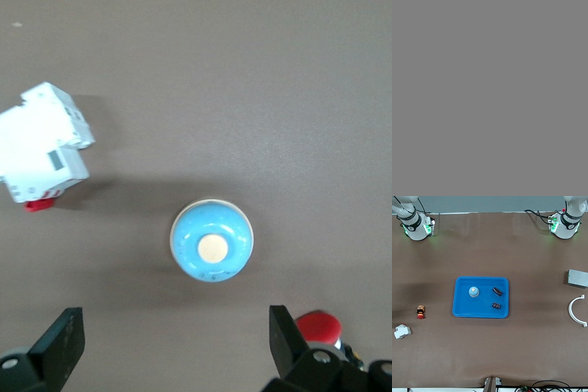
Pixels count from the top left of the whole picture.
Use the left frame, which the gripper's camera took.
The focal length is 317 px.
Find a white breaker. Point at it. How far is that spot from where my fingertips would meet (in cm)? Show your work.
Where the fingertips would meet: pixel (176, 312), depth ≈ 16.4 cm
White breaker: pixel (24, 153), depth ≈ 21.8 cm
Forward = object depth − fingertip depth = 21.8 − 16.4 = 5.4 cm
Right of the fingertips ≈ -10.9 cm
Down from the fingertips ≈ -9.0 cm
Total distance = √(forward² + right² + down²) = √(5.4² + (-10.9)² + (-9.0)²) = 15.1 cm
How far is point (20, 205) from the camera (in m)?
0.255
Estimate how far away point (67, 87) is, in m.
0.248
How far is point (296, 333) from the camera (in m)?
0.120
